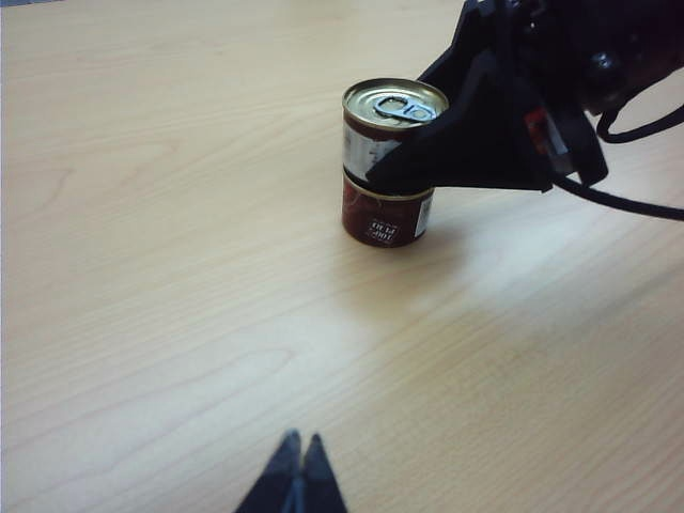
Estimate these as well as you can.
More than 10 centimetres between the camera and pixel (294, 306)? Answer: yes
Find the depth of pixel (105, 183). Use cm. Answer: ~31.7 centimetres
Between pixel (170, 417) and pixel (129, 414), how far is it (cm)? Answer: ~1.7 centimetres
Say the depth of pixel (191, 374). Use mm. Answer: ~216 millimetres
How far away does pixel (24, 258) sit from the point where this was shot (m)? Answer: ~0.264 metres
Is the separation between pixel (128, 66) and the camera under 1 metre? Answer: yes
